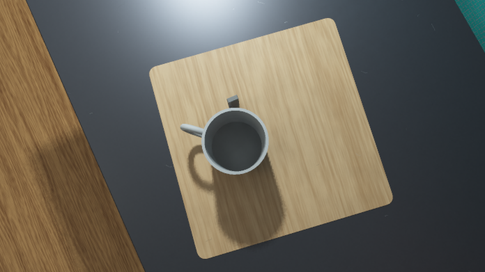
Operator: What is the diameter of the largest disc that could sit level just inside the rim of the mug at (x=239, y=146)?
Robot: 3.5 inches
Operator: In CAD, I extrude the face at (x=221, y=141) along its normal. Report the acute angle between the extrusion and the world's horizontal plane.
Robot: 90 deg
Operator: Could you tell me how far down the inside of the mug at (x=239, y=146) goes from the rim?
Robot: 3.5 inches
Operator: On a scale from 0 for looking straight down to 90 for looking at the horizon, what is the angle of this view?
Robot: 7 deg
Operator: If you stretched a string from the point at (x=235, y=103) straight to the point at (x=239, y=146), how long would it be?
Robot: 3.0 inches
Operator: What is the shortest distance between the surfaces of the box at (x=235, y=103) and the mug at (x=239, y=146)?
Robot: 0.6 inches
